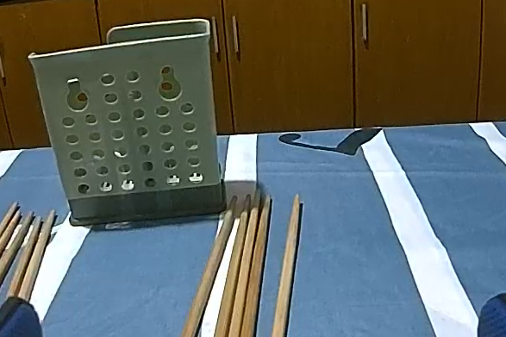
Question: I'm curious how wide the perforated grey-green utensil holder at [128, 105] is. Tell me briefly.
Answer: I'd put it at 0.129m.

